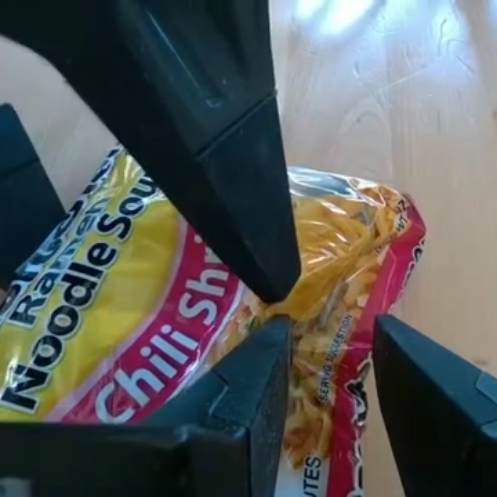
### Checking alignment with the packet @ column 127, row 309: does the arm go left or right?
left

